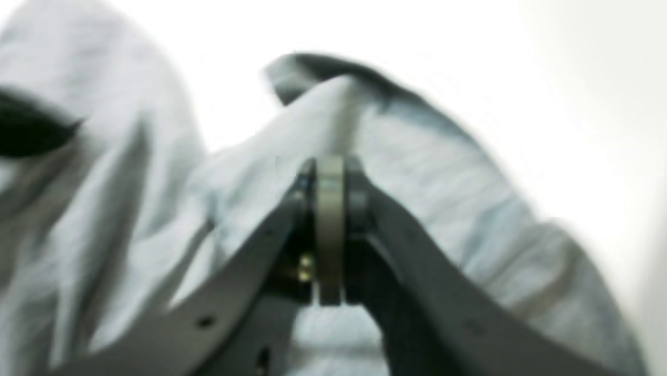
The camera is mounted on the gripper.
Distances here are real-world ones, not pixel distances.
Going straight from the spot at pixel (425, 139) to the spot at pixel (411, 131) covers 1.0 centimetres.
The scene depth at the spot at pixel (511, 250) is 17.4 centimetres.
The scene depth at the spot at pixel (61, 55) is 27.6 centimetres.
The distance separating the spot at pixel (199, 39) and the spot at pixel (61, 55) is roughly 11.6 centimetres.
